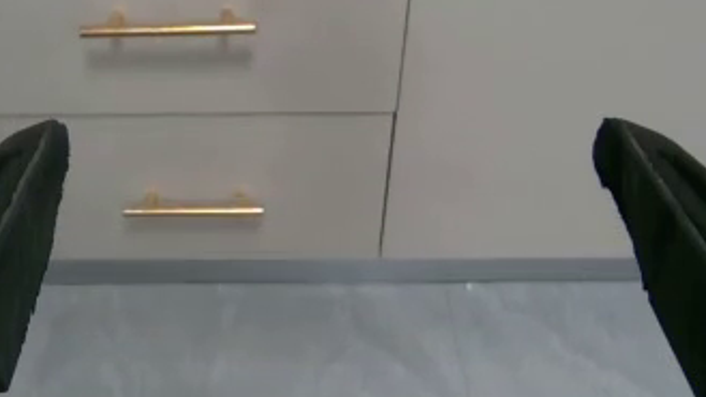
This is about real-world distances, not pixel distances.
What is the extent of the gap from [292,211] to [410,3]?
279 millimetres

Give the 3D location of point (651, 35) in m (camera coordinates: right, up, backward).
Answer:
(0.268, 0.149, -0.653)

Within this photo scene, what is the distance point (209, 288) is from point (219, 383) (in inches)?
5.53

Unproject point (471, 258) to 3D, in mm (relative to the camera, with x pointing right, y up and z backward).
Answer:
(137, -70, -859)

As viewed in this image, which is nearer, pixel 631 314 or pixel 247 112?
pixel 247 112

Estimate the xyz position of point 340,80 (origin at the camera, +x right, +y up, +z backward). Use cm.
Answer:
(-1.5, 11.2, -65.4)

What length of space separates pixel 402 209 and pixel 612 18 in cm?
29.0

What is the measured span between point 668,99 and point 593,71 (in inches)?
3.72

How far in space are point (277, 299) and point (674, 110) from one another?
51.9cm

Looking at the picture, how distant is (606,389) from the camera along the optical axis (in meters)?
0.902

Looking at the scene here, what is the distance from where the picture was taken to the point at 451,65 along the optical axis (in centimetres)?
65.4

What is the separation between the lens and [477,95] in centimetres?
68.2

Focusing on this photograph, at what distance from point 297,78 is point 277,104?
0.036 metres

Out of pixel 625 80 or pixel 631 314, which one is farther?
pixel 631 314

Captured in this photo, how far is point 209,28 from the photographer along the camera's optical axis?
22.95 inches

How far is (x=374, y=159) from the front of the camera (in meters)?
0.730

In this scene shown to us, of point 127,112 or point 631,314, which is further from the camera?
point 631,314

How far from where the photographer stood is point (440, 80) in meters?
0.665

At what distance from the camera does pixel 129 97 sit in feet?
2.126

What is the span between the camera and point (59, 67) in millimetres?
619

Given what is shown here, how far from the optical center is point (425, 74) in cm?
65.7
